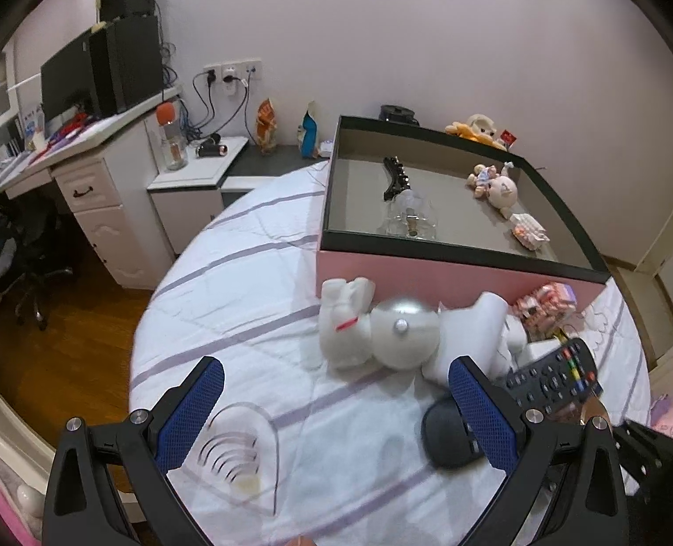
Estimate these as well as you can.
**Question:** Need depth of the surface at (318, 120) from the camera.
**Answer:** 99 centimeters

**Question:** How far off is the surface at (286, 349) from the surface at (212, 301)?
**Answer:** 7 centimeters

**Question:** How far off is the surface at (212, 301) from whoever took this picture?
**Answer:** 18 centimeters

**Question:** Compute the norm of the vector from the surface at (241, 105) to the surface at (243, 286).
**Answer:** 106 centimeters

**Question:** The surface at (286, 349) and the surface at (416, 346): which of them is farther from the lens?
**Answer:** the surface at (286, 349)

**Question:** In this picture, how far from the camera is the surface at (186, 206)?
**Answer:** 85 centimeters

**Question:** Estimate the distance from the camera to the surface at (243, 286).
**Answer:** 19 centimeters

**Question:** Checking: how far is the surface at (241, 105) from my camera right now?
**Answer:** 92 centimeters

